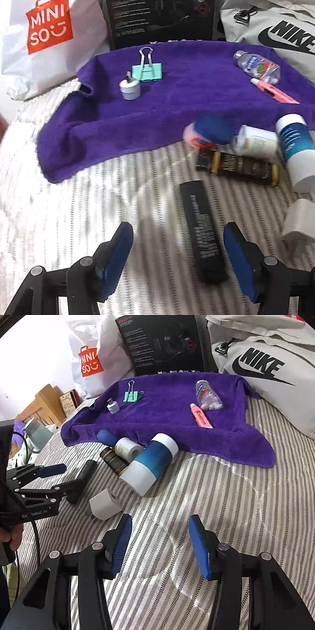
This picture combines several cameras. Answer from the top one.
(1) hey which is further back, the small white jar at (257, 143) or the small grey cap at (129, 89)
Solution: small grey cap
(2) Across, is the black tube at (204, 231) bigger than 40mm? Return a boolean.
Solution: false
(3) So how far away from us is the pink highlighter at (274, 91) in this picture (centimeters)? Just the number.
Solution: 20.4
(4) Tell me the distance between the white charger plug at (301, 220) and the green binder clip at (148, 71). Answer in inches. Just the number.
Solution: 9.9
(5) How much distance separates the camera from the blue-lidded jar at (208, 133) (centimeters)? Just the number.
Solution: 13.9
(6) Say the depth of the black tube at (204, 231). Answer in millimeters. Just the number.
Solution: 126
